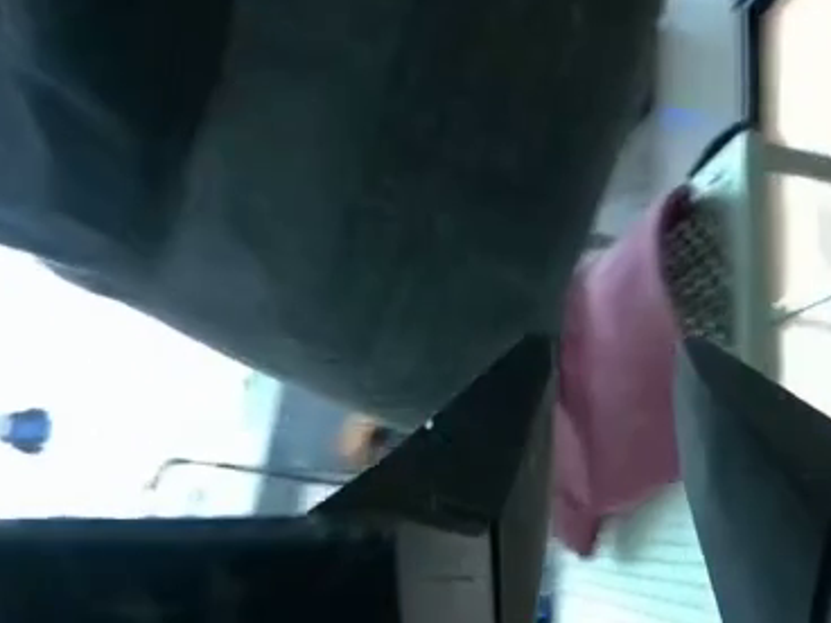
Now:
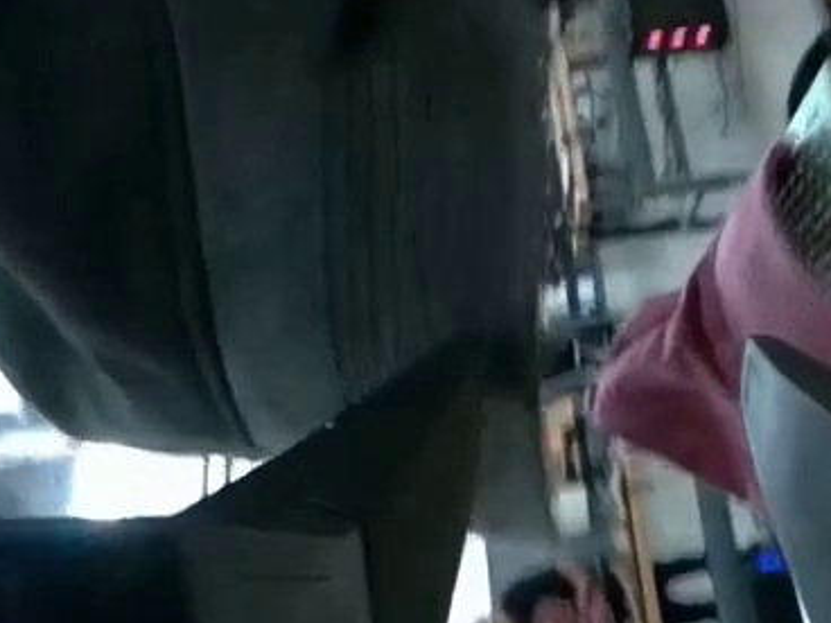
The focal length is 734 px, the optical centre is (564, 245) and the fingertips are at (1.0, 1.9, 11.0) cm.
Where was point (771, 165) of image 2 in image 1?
[669, 203]
